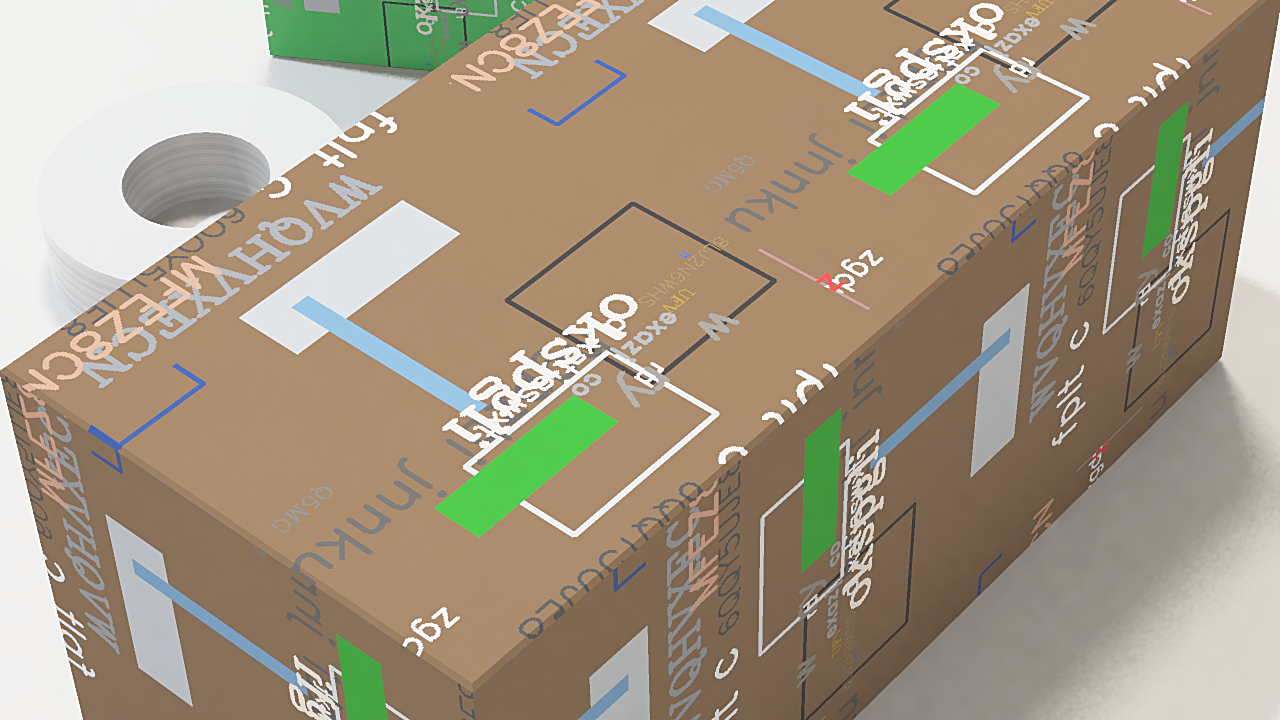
As the crow flies, the surface at column 300, row 434 to the surface at column 1214, row 601 is nineteen centimetres.
The surface at column 546, row 662 is at a depth of forty-two centimetres.
From the viewpoint of this photo, the surface at column 1214, row 601 is fifty-five centimetres away.
A straight line from the surface at column 862, row 552 to the surface at column 218, row 383 would be twelve centimetres long.
From the look of it, the surface at column 445, row 102 is fifty-one centimetres from the camera.
